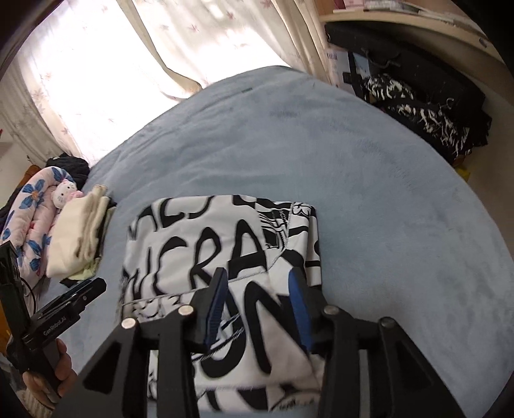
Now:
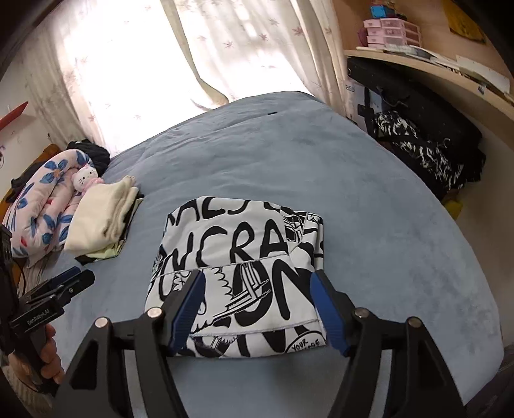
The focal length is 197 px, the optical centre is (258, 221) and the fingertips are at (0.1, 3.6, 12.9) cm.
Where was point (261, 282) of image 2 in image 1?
[230, 316]
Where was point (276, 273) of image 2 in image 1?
[249, 304]
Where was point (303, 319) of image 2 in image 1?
[291, 373]
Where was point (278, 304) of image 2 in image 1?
[254, 349]
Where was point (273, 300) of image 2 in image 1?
[248, 344]
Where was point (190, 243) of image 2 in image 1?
[148, 262]
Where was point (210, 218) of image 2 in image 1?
[168, 226]
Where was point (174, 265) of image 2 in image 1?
[133, 292]
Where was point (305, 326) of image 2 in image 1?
[295, 384]
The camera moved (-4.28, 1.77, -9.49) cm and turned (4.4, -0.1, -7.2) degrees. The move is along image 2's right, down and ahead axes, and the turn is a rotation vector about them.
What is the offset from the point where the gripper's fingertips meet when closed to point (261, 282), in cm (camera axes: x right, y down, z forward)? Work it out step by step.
In image 1: (230, 316)
Lens distortion: too large to triangulate
Estimated depth ≈ 26.1 cm
Right of the camera ≈ 0.4 cm
Down from the camera ≈ 8.3 cm
Offset = (right, down, depth) - fingertips = (0.4, 8.3, 26.1) - (0.1, 3.6, 12.9) = (0.3, 4.7, 13.2) cm
Between the fingers? no
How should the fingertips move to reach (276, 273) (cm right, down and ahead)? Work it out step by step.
In image 1: (249, 304)
Lens distortion: small
Corrected for the turn = (249, 304) rotated by (-4.4, 0.1, 7.2) degrees = (237, 321)
Shift in y = 321 - 273 = 48 px
Pixels from centre = 321 - 221 = 100 px
Depth = (focal length * move down - pixels from centre * move ahead) / shift = (197 * 1.77 - 100 * (-9.49)) / 48 = (348.69 - (-949)) / 48 = 1297.69 / 48 = 27.0 cm
Right of the camera ≈ 2.5 cm
Down from the camera ≈ 7.4 cm
Offset = (right, down, depth) - fingertips = (2.5, 7.4, 27.0) - (0.1, 3.6, 12.9) = (2.4, 3.8, 14.1) cm
Between the fingers? no
